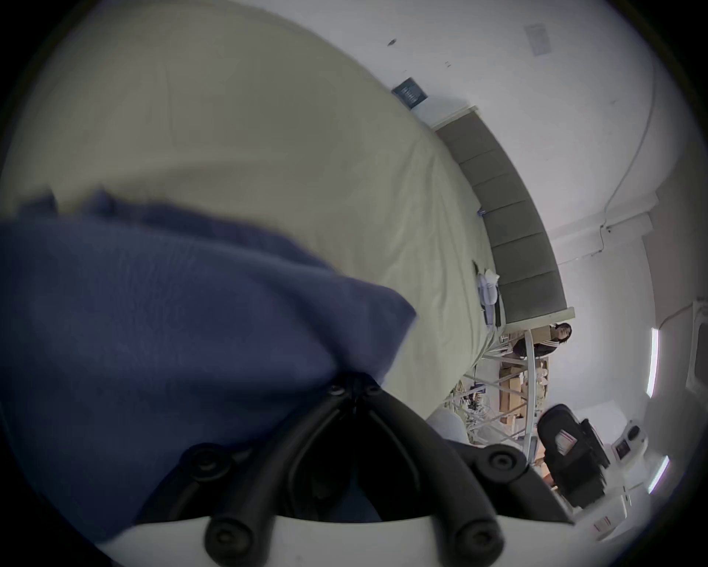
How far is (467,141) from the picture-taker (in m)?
0.87

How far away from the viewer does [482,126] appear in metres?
0.81

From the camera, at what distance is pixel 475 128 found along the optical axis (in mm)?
835

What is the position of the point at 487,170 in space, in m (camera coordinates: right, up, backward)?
(0.659, 0.563, -0.800)

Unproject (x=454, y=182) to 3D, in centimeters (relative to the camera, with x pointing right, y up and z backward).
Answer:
(35.9, 36.6, -64.3)

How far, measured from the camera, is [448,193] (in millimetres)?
533

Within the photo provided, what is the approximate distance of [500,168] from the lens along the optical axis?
75.6cm

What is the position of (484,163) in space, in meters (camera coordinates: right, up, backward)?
(0.657, 0.608, -0.809)

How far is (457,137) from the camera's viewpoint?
2.968 feet

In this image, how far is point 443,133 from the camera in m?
0.96

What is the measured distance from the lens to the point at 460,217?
541 mm

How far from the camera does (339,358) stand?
4.62 inches
